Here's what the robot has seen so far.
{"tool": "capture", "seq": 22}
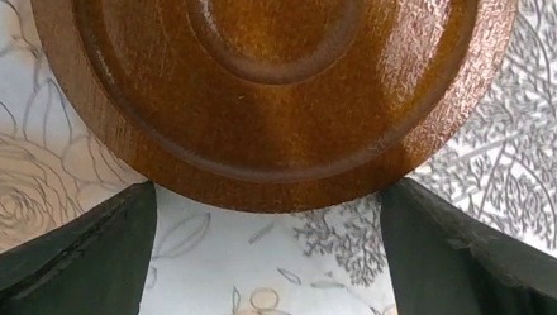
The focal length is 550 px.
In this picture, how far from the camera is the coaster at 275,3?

Close to 120 mm.

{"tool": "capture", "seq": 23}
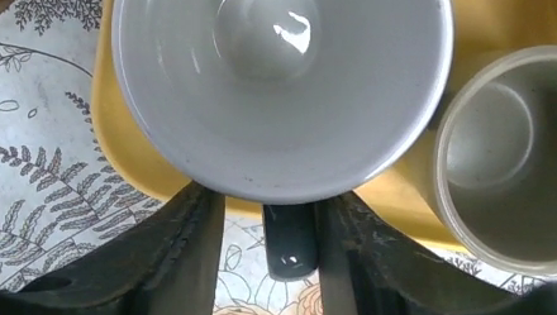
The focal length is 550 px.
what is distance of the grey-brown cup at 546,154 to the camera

Around 194 mm.

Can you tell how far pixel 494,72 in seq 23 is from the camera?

Close to 148 mm.

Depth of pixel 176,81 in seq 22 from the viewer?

I'd estimate 125 mm.

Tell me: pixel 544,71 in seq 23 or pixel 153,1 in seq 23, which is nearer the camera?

Pixel 153,1 in seq 23 is nearer the lens.

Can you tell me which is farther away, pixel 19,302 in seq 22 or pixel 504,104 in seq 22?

I'd go with pixel 504,104 in seq 22.

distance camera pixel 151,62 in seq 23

Around 109 mm.

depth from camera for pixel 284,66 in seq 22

Depth: 125 mm.

